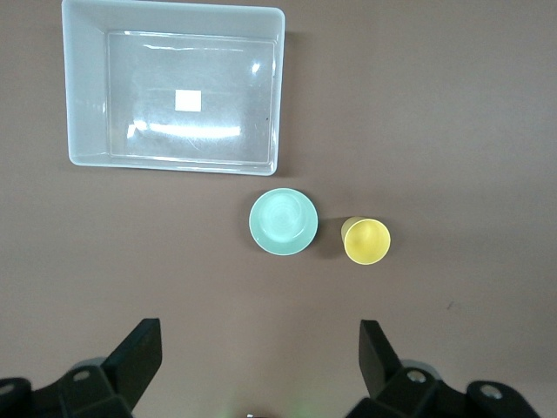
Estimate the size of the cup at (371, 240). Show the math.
Real span ≈ 8.0 cm
Edges: (343, 240), (390, 240)
Span in the image = 390 − 343 = 47 px
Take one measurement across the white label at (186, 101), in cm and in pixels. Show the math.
Real span ≈ 4.5 cm
Edges: (175, 101), (200, 101)
Span in the image = 200 − 175 = 25 px
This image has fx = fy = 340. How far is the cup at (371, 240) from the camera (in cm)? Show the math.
Depth = focal length × real span / span in the image = 340 × 8.0 / 47 = 57.9 cm
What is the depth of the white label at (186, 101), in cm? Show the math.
Depth = focal length × real span / span in the image = 340 × 4.5 / 25 = 61.2 cm
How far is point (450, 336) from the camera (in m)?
0.676
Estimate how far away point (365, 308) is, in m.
0.665
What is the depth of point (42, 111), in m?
0.595
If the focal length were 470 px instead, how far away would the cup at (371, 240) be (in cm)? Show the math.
Depth = focal length × real span / span in the image = 470 × 8.0 / 47 = 80.0 cm
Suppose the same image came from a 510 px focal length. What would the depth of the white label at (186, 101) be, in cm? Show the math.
Depth = focal length × real span / span in the image = 510 × 4.5 / 25 = 91.8 cm
